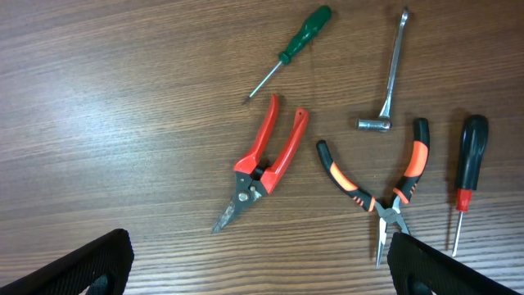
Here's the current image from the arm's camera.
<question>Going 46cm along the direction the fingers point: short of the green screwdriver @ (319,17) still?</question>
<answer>no</answer>
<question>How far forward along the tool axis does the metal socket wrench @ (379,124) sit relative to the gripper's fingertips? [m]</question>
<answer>roughly 0.190m</answer>
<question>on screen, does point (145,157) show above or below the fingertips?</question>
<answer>above</answer>
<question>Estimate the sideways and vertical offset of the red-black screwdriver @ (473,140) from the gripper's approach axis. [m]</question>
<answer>0.212m to the right; 0.032m down</answer>
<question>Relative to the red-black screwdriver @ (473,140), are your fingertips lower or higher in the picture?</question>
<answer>lower</answer>
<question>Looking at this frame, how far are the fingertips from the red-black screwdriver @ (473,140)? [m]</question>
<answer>roughly 0.274m</answer>
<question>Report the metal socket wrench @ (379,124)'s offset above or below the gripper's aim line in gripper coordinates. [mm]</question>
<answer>22mm down</answer>
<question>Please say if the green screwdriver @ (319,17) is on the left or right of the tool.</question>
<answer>right</answer>
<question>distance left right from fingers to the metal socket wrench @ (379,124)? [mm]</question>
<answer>124mm to the right</answer>
